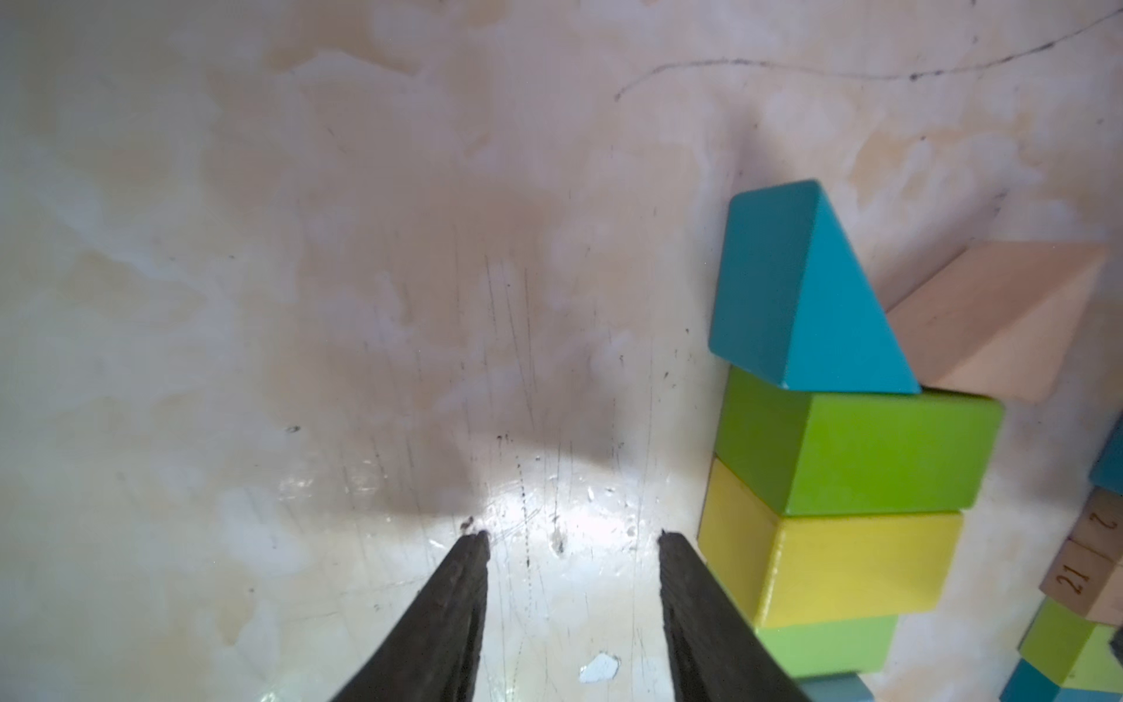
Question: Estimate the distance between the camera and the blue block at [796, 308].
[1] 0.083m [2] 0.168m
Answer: [1]

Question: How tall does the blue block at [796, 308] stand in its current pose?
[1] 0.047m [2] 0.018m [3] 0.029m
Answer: [3]

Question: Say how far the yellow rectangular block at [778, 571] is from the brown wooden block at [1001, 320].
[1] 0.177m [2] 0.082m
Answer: [2]

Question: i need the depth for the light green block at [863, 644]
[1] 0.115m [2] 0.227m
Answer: [1]

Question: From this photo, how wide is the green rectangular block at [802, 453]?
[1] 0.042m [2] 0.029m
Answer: [2]

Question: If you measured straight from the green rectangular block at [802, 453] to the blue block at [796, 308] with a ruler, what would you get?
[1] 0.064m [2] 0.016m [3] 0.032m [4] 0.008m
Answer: [3]

